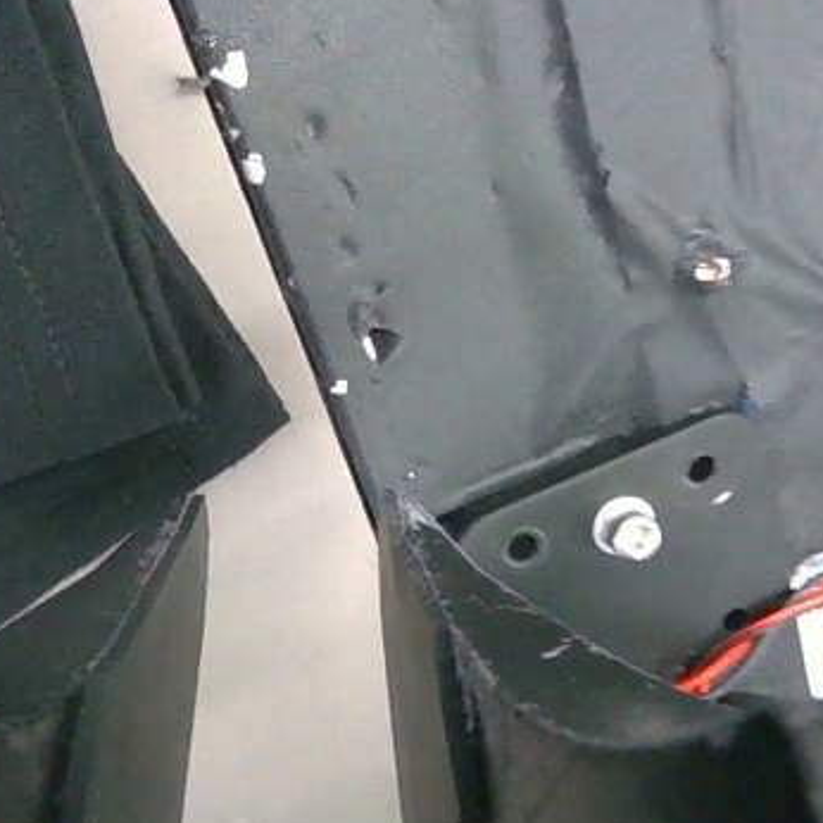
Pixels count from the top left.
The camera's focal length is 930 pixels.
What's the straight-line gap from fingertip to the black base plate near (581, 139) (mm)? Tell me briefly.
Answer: Around 86 millimetres to the black base plate near (581, 139).
